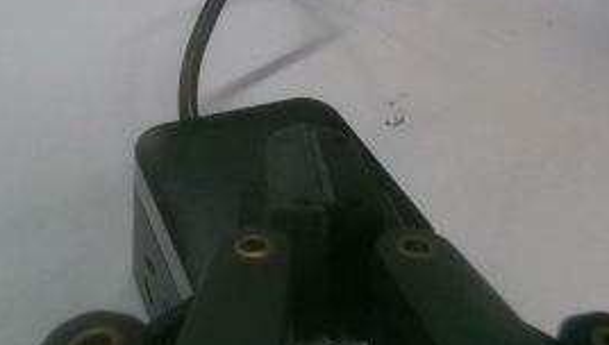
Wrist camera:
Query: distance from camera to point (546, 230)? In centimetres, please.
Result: 22.1 cm
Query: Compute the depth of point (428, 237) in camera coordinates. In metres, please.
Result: 0.077 m
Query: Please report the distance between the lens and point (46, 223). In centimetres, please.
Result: 16.0 cm
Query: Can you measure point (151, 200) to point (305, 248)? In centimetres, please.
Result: 4.6 cm
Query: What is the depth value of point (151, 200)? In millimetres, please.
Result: 109 mm
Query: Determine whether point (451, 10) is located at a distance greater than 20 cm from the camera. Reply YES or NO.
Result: YES
